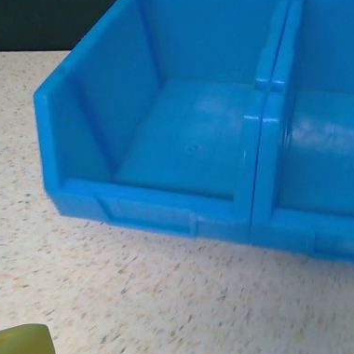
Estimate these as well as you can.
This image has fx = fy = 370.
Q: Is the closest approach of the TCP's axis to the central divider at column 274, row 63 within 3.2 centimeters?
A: No.
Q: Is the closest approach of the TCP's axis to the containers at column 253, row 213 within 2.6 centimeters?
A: No.
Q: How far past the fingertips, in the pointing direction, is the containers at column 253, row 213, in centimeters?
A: 14.4 centimeters.
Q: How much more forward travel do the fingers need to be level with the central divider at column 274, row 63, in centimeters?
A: 19.9 centimeters.
